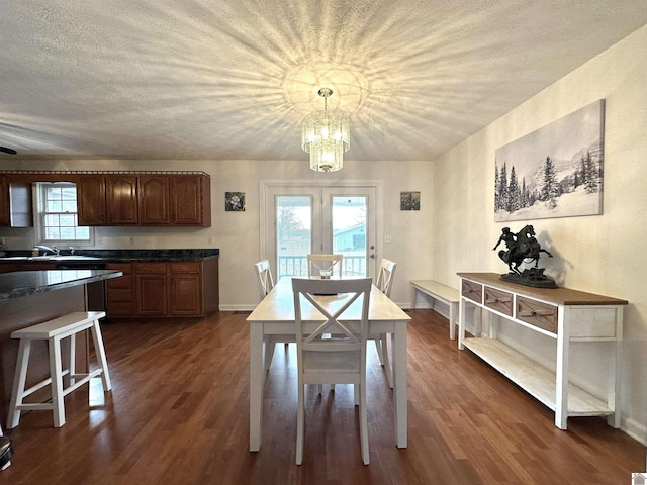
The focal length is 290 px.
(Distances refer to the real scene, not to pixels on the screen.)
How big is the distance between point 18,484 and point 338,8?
9.24 ft

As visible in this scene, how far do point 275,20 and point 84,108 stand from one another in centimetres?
220

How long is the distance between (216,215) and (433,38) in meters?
3.71

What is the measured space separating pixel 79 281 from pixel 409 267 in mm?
4027

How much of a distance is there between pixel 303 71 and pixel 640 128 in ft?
6.75

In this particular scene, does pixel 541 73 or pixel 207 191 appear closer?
pixel 541 73

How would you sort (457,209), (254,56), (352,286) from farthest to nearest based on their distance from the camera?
(457,209)
(254,56)
(352,286)

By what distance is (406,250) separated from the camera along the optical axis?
4633mm

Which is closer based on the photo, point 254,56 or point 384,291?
point 254,56

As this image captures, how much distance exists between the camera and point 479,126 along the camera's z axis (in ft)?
10.4

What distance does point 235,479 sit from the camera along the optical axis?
4.67 ft

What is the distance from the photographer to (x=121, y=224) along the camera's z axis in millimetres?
4211

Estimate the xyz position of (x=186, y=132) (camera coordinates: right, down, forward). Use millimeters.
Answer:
(-1557, -1247, 3336)

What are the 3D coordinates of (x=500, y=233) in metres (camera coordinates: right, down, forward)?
(1.78, -0.09, 2.94)

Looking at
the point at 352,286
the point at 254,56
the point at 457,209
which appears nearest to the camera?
the point at 352,286

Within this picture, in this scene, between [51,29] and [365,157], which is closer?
[51,29]

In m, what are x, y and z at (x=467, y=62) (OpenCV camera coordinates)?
(0.96, -1.20, 1.96)

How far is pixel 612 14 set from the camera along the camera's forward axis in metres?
1.56

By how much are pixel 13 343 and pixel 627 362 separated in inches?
148

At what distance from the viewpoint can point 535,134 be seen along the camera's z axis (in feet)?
7.98

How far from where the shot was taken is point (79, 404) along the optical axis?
6.74 ft

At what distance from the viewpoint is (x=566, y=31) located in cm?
169

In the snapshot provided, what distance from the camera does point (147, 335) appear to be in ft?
11.3
